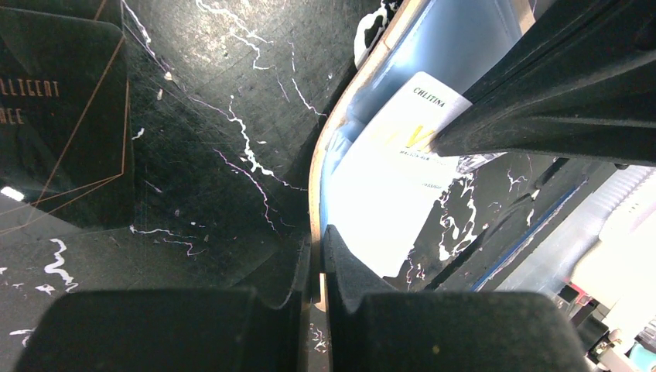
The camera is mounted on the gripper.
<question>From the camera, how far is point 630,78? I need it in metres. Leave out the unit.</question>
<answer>0.097</answer>
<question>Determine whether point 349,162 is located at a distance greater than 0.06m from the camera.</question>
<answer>Yep.</answer>
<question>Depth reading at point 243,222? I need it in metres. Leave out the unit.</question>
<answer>0.130</answer>
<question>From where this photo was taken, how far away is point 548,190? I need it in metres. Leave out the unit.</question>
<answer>0.314</answer>
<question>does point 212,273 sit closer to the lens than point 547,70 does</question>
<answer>Nope.</answer>
